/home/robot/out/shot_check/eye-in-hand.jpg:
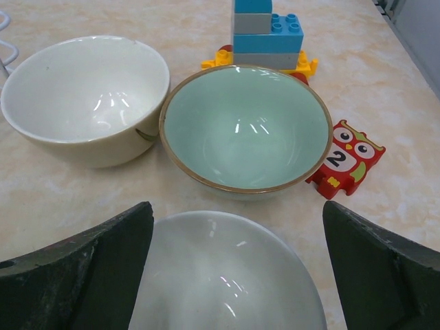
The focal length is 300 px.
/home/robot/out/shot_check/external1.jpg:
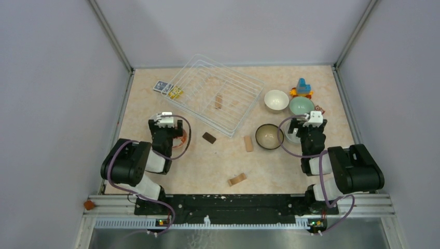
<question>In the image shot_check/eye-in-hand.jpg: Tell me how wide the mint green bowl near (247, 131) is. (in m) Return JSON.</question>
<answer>{"result_m": 0.118}</answer>
